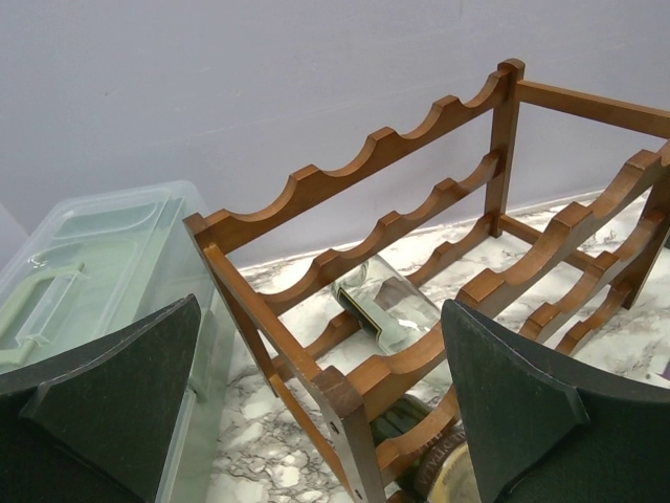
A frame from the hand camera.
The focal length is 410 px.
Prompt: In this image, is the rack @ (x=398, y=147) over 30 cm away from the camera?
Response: Yep.

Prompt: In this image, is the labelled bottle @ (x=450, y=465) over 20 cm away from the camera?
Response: Yep.

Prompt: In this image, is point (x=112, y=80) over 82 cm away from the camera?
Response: Nope.

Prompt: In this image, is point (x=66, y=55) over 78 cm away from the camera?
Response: Nope.

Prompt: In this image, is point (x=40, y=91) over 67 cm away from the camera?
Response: Nope.

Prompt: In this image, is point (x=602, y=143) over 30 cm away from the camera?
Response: Yep.

